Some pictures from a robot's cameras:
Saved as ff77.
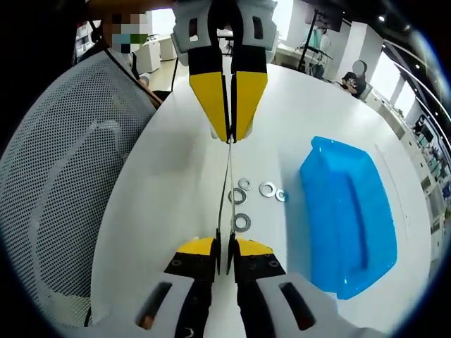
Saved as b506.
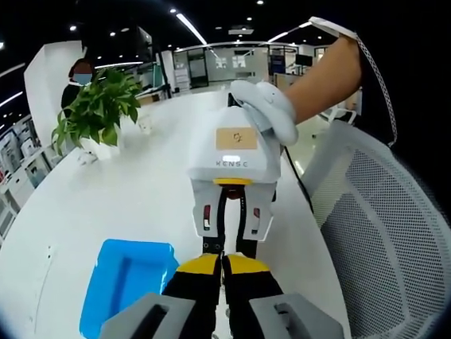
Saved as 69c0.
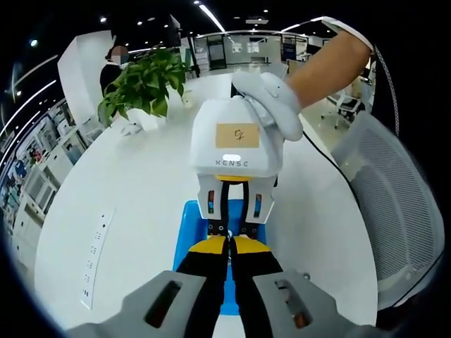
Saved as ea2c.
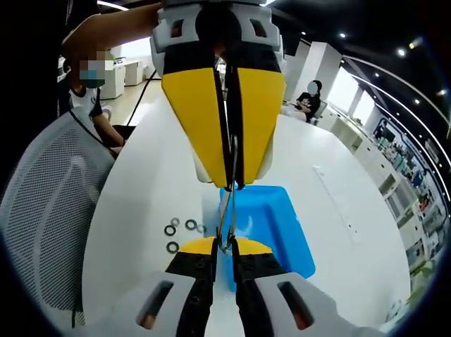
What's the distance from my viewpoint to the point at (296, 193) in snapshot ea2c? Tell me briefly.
33.5cm from the camera.
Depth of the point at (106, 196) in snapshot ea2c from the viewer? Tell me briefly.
Depth: 20.8cm.
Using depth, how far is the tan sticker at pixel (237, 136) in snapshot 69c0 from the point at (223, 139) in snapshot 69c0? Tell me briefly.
Best guess: 0.9cm.
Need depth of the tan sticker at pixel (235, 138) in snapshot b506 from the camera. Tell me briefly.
I'd say 10.4cm.
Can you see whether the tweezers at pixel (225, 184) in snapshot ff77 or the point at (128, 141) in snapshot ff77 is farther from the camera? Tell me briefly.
I think the point at (128, 141) in snapshot ff77.
